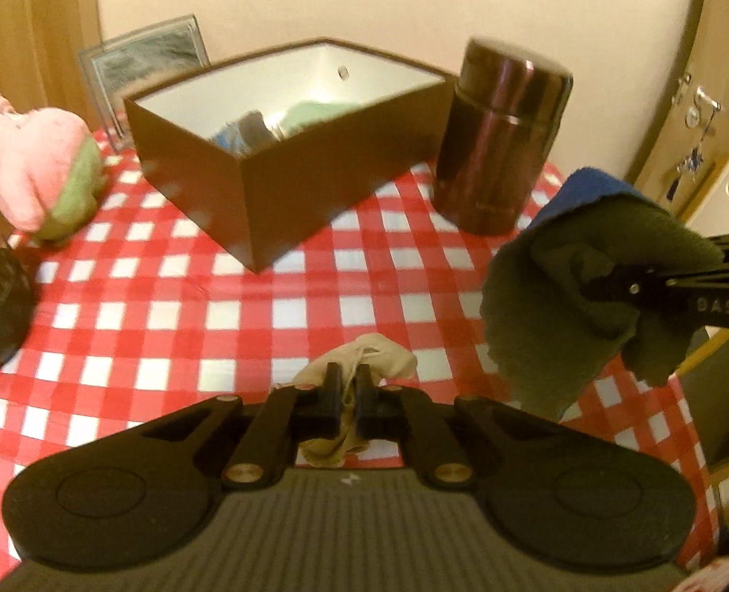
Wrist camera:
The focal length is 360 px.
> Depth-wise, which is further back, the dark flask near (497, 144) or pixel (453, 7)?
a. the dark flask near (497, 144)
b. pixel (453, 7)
b. pixel (453, 7)
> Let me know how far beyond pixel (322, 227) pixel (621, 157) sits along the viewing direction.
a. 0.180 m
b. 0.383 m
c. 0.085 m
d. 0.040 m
b. 0.383 m
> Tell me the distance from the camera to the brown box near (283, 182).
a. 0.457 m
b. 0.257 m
b. 0.257 m
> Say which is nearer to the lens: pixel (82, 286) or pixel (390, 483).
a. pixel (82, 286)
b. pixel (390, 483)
b. pixel (390, 483)
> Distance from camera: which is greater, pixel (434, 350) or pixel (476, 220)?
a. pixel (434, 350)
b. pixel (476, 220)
b. pixel (476, 220)
